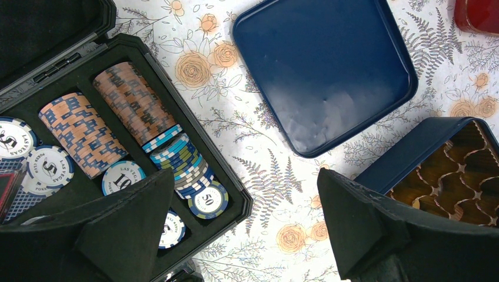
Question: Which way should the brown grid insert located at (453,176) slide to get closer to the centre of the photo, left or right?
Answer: left

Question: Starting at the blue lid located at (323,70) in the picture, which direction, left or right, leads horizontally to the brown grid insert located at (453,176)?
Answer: right

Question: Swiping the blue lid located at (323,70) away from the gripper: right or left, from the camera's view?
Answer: right

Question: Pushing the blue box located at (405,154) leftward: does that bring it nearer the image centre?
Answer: yes

